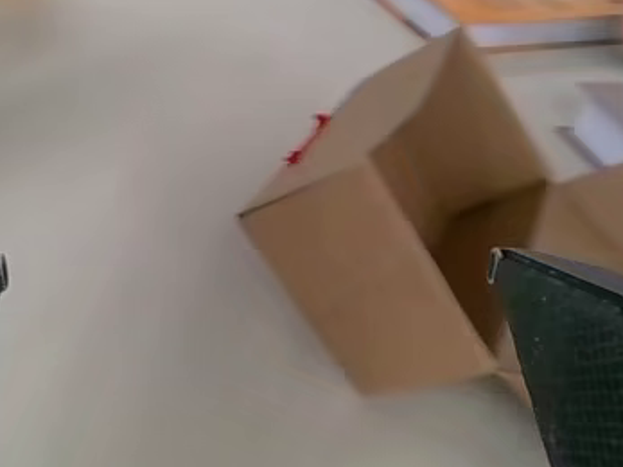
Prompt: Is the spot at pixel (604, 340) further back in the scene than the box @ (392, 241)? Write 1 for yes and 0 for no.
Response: 0

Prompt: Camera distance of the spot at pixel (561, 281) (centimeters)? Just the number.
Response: 9.1

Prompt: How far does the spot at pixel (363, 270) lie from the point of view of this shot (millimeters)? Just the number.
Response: 233

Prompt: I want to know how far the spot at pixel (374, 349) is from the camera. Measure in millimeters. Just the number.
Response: 249

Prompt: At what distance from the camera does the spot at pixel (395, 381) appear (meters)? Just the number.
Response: 0.250

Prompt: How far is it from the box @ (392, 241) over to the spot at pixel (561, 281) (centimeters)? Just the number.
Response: 12.8

